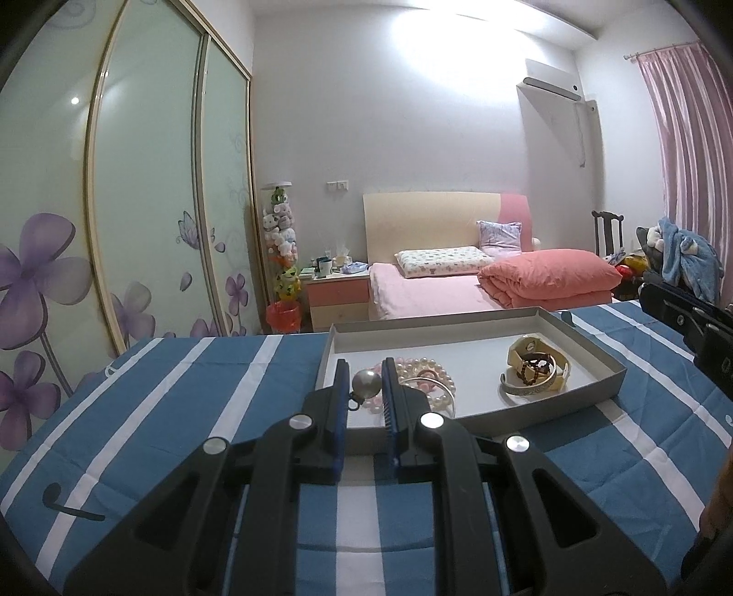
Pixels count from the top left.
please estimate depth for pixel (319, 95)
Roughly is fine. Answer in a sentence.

The distance between the lens and pixel (319, 95) is 1.9 m.

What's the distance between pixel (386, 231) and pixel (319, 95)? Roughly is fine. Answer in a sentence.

The 3D distance between pixel (386, 231) and pixel (319, 95) comes to 1.3 m.

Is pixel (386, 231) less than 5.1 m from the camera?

yes

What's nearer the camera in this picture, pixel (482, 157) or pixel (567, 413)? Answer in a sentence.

Of pixel (482, 157) and pixel (567, 413), the one in front from the camera's view is pixel (567, 413).

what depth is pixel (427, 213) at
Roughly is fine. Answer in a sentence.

Relative to the camera, pixel (427, 213) sits at a depth of 2.1 m.

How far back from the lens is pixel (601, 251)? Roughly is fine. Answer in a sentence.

From the look of it, pixel (601, 251) is 1.9 m from the camera.

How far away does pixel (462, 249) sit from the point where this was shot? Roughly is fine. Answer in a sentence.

In this image, the depth of pixel (462, 249) is roughly 2.1 m.

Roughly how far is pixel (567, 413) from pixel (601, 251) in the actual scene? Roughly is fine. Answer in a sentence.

The 3D distance between pixel (567, 413) and pixel (601, 251) comes to 2.7 m.

